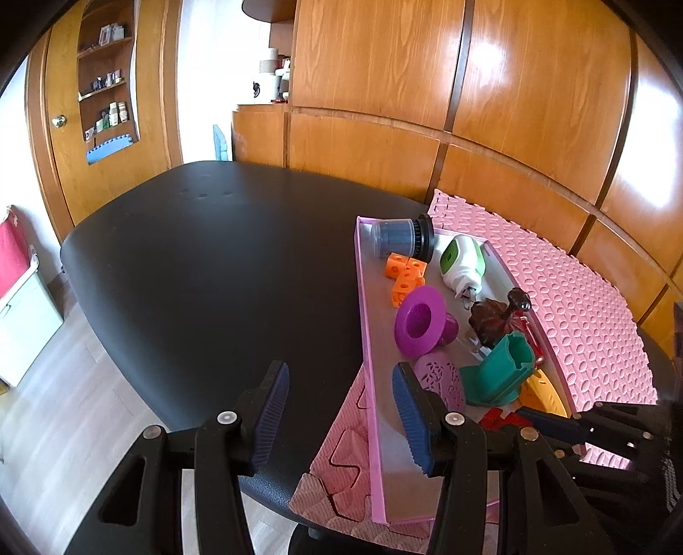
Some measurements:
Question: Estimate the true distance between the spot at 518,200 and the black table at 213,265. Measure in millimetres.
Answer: 587 millimetres

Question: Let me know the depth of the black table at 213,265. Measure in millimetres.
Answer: 316 millimetres

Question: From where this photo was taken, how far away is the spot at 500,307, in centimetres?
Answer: 20.9 centimetres

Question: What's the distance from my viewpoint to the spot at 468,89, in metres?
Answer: 0.343 metres

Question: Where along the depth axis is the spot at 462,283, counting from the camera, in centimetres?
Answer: 23.8 centimetres

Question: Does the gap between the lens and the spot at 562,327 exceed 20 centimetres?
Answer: yes

